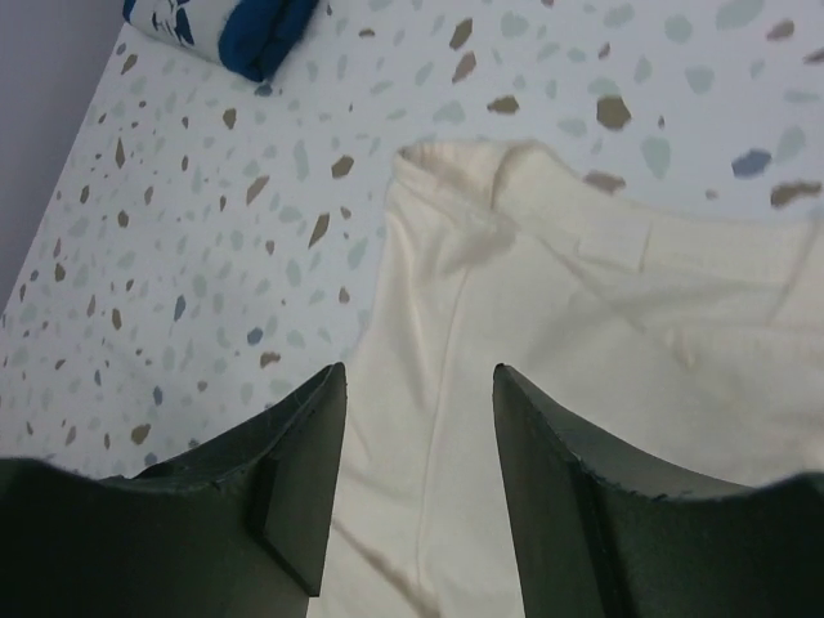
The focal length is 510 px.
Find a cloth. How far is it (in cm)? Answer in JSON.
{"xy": [245, 35], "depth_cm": 35.0}
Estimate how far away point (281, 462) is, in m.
0.082
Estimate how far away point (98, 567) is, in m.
0.042
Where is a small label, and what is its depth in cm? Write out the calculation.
Position in the image: (613, 238)
Opposite edges: (586, 232), (645, 247)
Apparent size = sqrt((645 - 586)^2 + (247 - 232)^2) = 61 px
True size ≈ 3.0 cm
Distance from the camera = focal length * true size / apparent size = 510 * 3.0 / 61 = 25.1 cm
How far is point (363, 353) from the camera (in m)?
0.318
